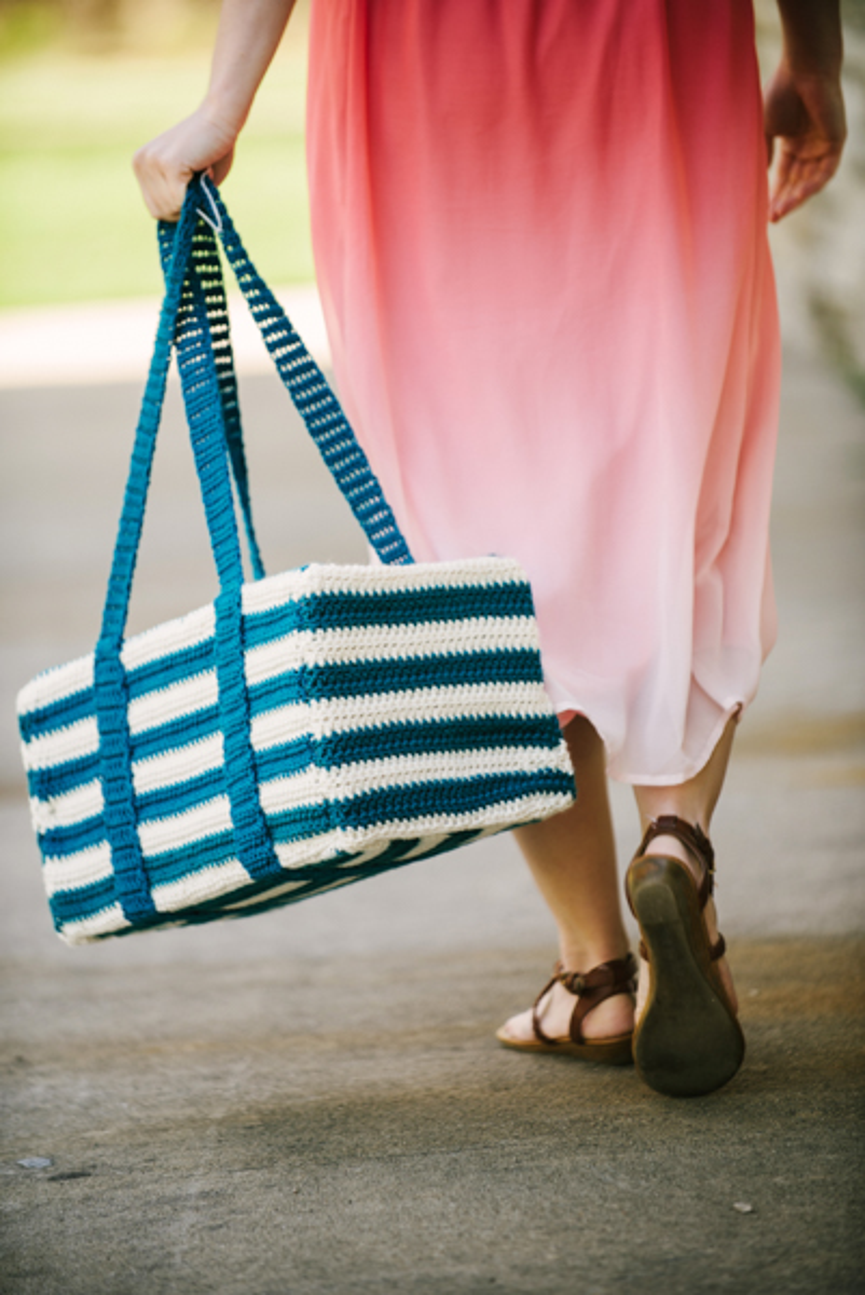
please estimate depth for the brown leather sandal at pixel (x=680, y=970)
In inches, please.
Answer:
Looking through the camera, the brown leather sandal at pixel (x=680, y=970) is about 69.8 inches away.
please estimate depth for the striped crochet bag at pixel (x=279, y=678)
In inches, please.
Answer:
Looking through the camera, the striped crochet bag at pixel (x=279, y=678) is about 65.7 inches away.
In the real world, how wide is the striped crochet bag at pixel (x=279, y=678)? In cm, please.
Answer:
Side to side, the width of the striped crochet bag at pixel (x=279, y=678) is about 43.0 centimetres.
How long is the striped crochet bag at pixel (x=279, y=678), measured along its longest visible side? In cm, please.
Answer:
Tip to tip, the striped crochet bag at pixel (x=279, y=678) measures about 61.6 centimetres.
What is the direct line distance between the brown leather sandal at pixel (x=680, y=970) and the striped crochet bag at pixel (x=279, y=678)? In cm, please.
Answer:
Measured point to point, the brown leather sandal at pixel (x=680, y=970) and the striped crochet bag at pixel (x=279, y=678) are 44.6 centimetres apart.
